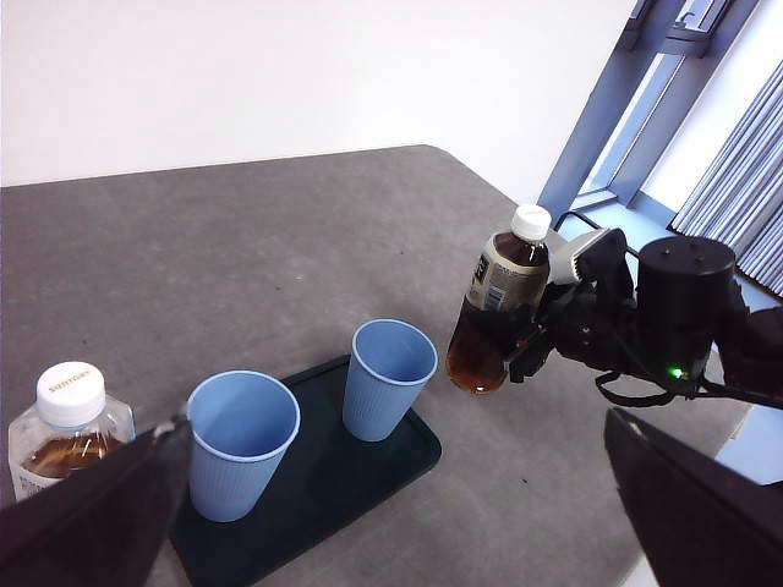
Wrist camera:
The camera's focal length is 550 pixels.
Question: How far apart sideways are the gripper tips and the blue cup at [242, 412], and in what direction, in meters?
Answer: 0.132 left

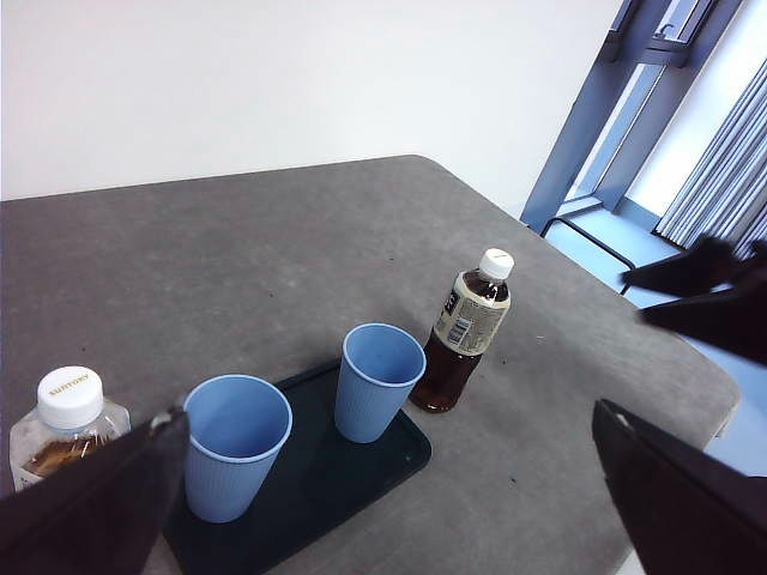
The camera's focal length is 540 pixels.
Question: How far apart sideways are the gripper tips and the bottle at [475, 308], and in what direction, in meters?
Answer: 0.082 right

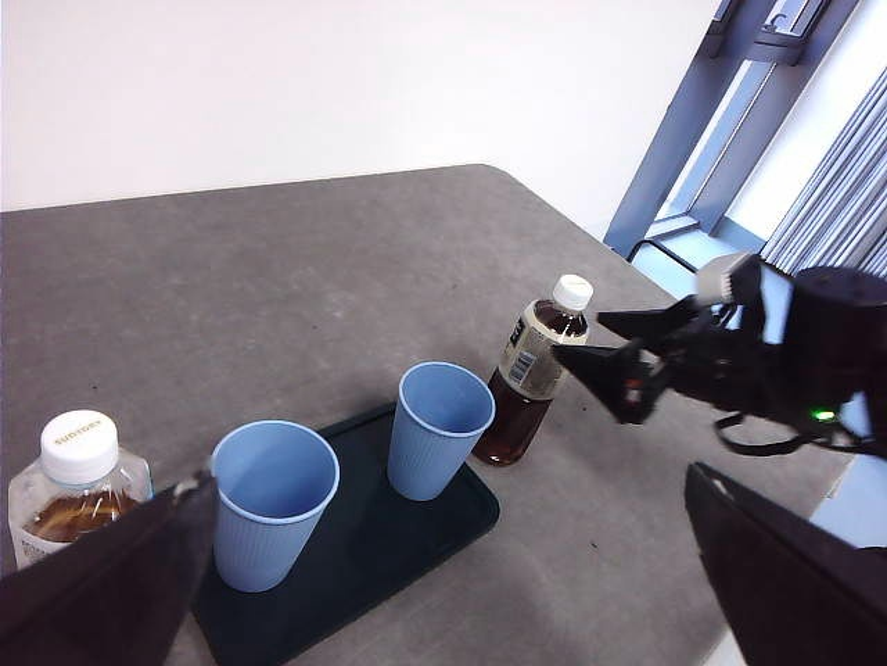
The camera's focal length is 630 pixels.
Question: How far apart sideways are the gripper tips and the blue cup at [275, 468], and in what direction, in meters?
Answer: 0.132 left

